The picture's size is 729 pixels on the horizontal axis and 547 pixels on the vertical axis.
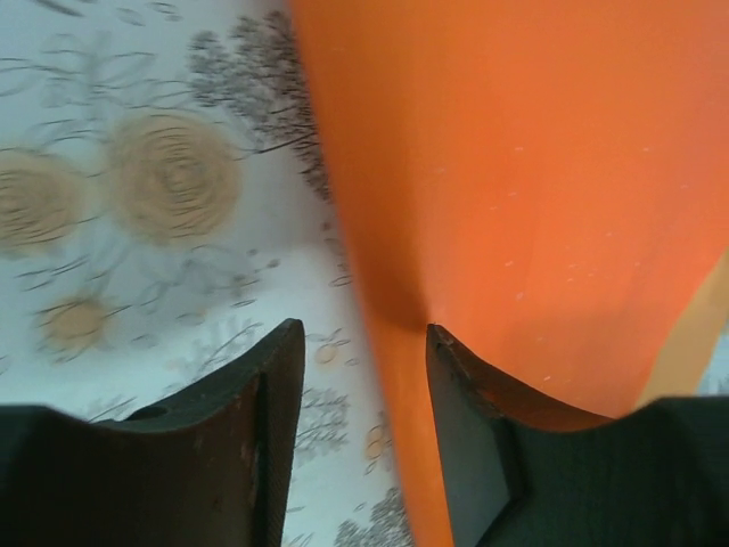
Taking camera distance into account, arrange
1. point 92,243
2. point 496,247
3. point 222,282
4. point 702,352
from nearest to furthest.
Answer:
point 92,243, point 222,282, point 496,247, point 702,352

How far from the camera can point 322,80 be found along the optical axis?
6.38 inches

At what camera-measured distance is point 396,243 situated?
0.19 m

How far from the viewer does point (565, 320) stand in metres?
0.26

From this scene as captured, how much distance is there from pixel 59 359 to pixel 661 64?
31.9 cm

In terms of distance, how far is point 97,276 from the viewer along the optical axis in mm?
135

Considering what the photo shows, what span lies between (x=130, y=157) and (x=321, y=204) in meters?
0.07

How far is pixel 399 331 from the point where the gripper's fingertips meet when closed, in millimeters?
51

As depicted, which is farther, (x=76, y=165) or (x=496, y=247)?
(x=496, y=247)

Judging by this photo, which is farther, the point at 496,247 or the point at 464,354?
the point at 496,247

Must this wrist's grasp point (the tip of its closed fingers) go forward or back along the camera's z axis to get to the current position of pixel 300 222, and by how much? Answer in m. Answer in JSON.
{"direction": "forward", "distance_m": 0.019}

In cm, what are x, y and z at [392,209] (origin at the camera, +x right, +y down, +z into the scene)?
(1.3, -2.7, 18.3)

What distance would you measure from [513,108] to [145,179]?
6.22 inches

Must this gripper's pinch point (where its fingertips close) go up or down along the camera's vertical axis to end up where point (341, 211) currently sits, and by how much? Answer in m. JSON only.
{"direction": "up", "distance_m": 0.044}

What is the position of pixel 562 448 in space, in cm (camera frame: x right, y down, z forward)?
(2.1, 1.8, 4.5)

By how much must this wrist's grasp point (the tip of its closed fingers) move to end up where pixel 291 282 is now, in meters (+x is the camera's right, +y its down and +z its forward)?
(-0.028, -0.016, 0.021)

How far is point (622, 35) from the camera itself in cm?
22.8

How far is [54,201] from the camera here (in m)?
0.13

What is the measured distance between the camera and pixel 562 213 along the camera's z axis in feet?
0.78

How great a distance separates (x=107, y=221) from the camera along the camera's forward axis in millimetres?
134

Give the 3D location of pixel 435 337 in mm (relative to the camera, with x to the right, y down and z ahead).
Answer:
(22, 18, 128)

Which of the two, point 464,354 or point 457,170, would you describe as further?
point 457,170

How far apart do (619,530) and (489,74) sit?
0.19 m

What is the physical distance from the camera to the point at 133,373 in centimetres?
14.5

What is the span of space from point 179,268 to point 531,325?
183mm

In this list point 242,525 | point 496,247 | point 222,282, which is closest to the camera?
point 242,525

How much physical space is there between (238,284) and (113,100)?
0.07 metres
